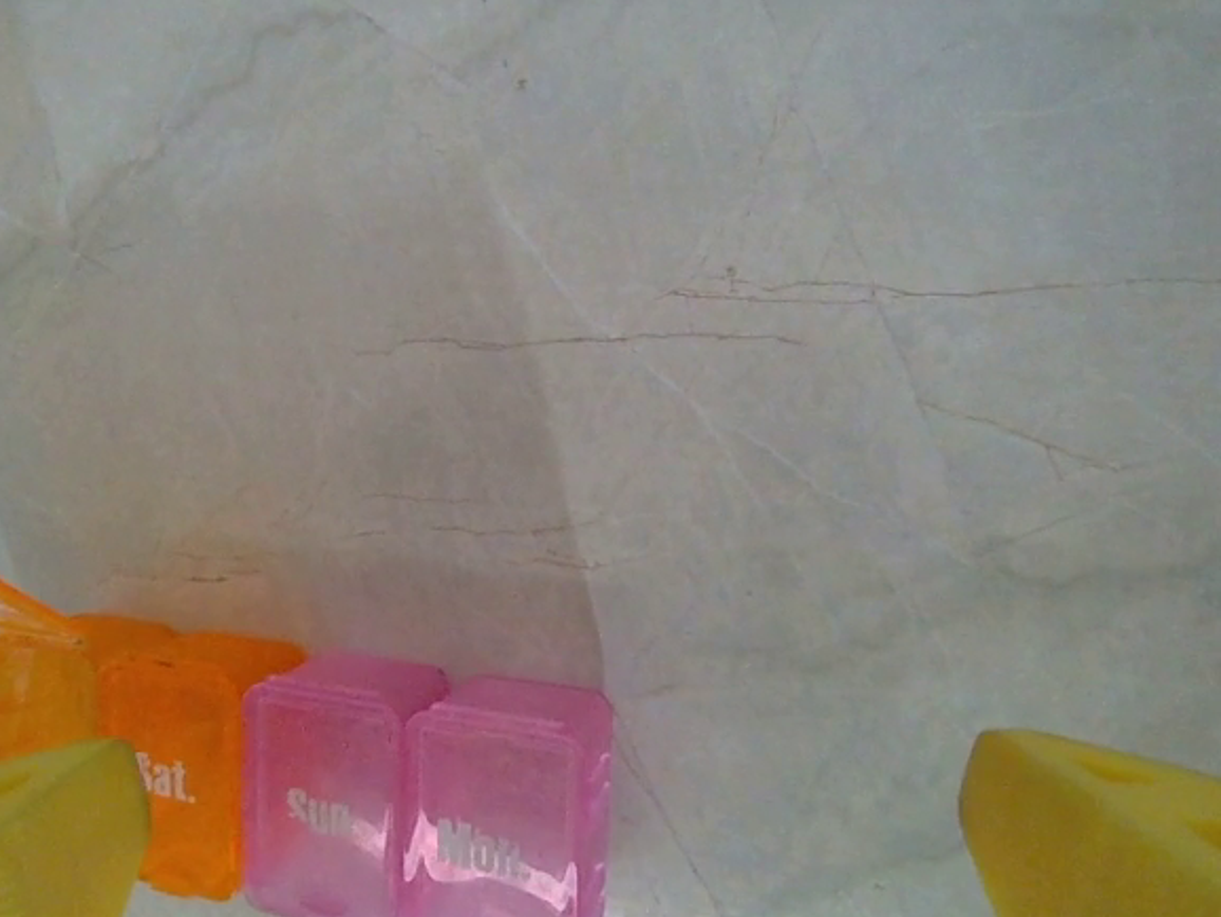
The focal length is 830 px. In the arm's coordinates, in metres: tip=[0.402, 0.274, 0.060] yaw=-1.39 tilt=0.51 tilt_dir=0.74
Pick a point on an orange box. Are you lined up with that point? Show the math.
Orange box: pixel (172, 696)
Going straight down, the gripper lands at: (624, 673)
Error right in the image ≈ -0.072 m
Error up in the image ≈ -0.003 m
Image right, in the arm's axes = (cos(yaw), sin(yaw)) = (cos(-1.39), sin(-1.39)) = (0.180, -0.984)
Image up, in the arm's axes = (-sin(yaw), cos(yaw)) = (0.984, 0.180)
Move = error right × image right + error up × image up = -0.072 × (0.180, -0.984) + (-0.003) × (0.984, 0.180) = (-0.016, 0.070) m
Target = tip + move = (0.402, 0.274) + (-0.016, 0.070) = (0.386, 0.344) m
Length of the move = √((-0.016)² + 0.070²) = 0.072 m
Lined up (within 0.02 m)? 0.072 ≥ 0.02, so no
